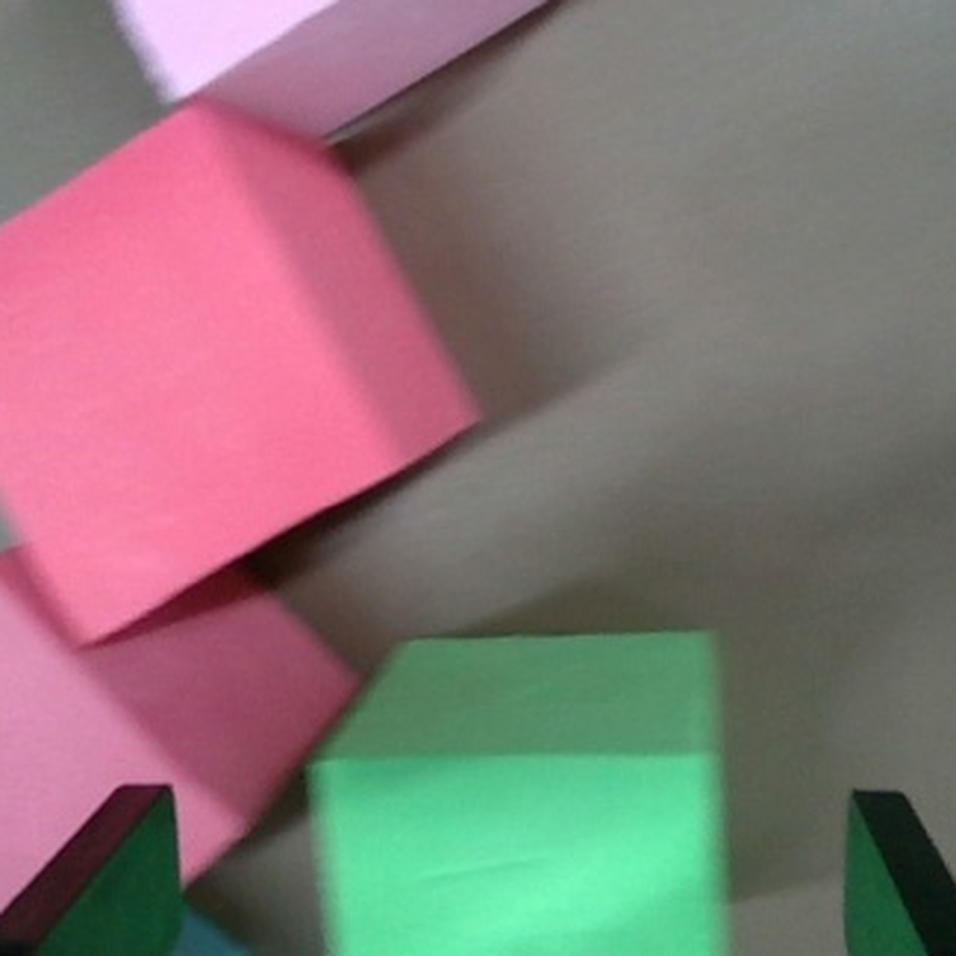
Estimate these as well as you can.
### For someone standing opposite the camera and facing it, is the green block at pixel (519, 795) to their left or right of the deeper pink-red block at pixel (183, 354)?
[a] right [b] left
b

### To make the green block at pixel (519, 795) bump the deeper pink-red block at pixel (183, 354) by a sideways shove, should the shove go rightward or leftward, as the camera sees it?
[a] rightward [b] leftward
b

